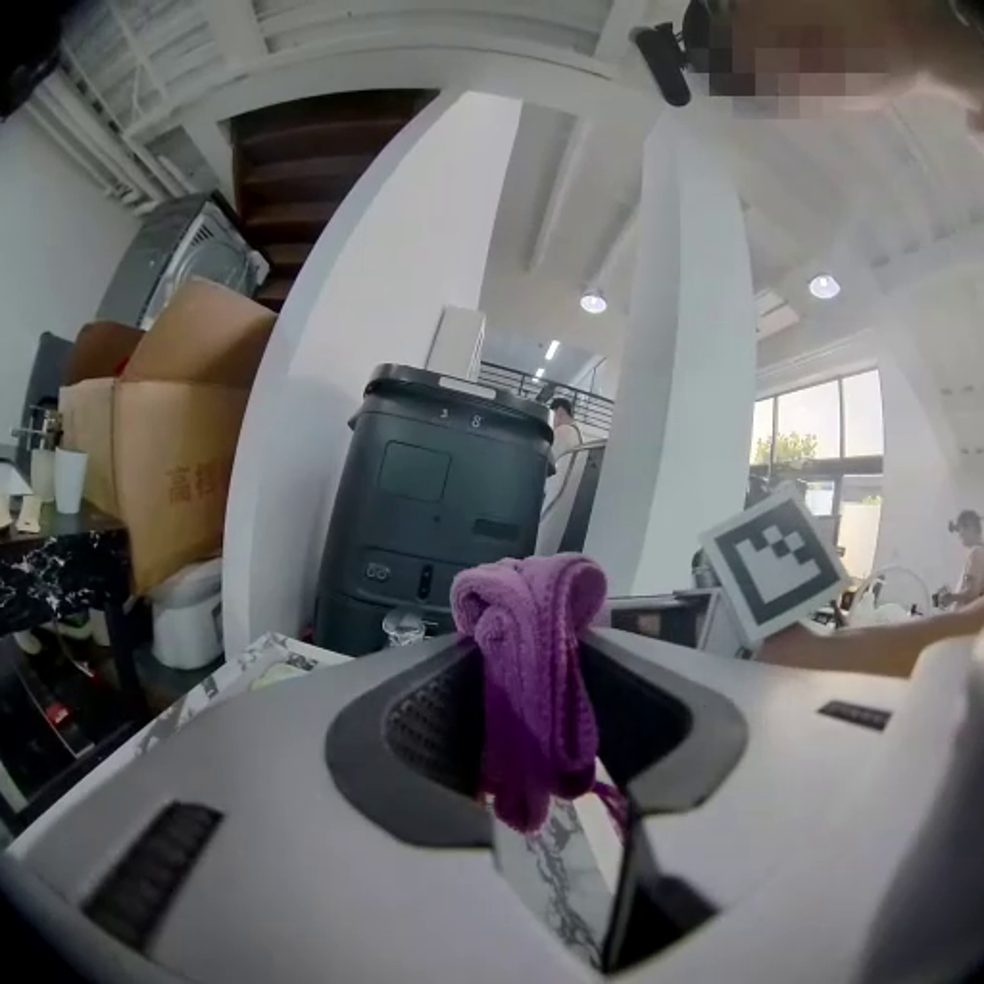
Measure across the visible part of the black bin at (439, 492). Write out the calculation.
True span: about 52.3 cm
Edge pixels: (334, 501), (536, 542)
Span in the image = sqrt((536 - 334)^2 + (542 - 501)^2) = 206 px
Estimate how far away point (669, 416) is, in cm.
44.6
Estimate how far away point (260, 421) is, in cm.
52.2
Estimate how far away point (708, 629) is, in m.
0.128
